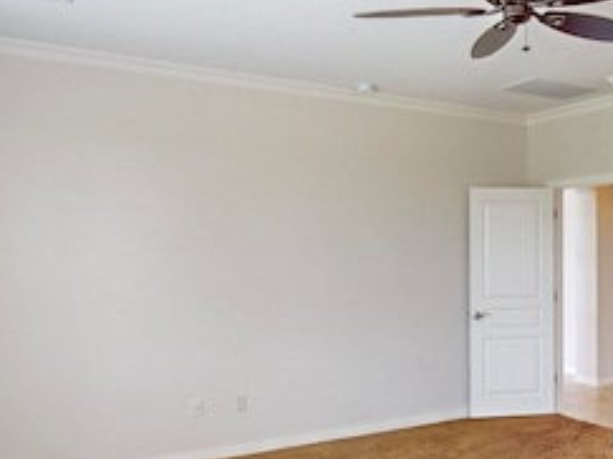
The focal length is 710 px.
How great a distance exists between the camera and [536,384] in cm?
596

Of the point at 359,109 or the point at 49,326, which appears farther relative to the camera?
the point at 359,109

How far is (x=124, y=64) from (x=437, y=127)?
247 cm

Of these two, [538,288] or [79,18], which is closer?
[79,18]

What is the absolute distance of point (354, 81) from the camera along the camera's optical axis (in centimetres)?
528

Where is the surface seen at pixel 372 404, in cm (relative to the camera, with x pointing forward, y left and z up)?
(561, -55, -140)

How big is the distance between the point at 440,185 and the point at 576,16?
3.26 metres

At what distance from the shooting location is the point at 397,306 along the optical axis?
226 inches

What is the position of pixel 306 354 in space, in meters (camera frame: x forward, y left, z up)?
(5.40, -0.04, -0.94)

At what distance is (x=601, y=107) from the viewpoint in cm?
553

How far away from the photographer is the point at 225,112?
17.1 feet

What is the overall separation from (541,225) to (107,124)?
3548mm

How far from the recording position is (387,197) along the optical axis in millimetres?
5723

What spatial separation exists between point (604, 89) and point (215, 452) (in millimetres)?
3910

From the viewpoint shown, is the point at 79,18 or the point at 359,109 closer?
the point at 79,18

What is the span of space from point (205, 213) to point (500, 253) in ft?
8.29

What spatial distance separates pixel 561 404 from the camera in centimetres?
621

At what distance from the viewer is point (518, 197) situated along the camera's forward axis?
6.01 m

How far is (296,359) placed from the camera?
211 inches

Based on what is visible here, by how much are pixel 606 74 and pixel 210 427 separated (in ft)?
12.1

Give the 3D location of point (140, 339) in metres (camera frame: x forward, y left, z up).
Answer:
(4.94, 1.03, -0.73)
